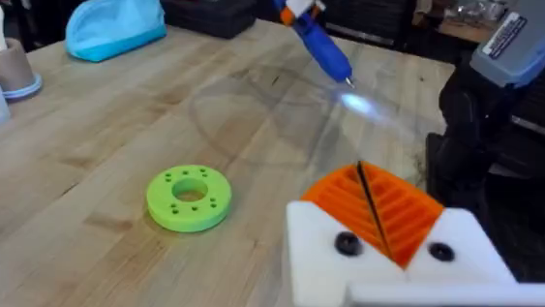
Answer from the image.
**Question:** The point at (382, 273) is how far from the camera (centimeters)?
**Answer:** About 10.0 cm.

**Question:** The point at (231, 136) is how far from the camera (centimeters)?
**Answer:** About 49.9 cm.

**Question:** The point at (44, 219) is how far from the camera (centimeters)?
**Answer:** About 34.3 cm.

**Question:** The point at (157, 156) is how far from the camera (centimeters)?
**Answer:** About 44.2 cm.

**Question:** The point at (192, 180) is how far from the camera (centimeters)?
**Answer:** About 39.1 cm.

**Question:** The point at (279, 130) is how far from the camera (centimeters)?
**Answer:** About 52.9 cm.

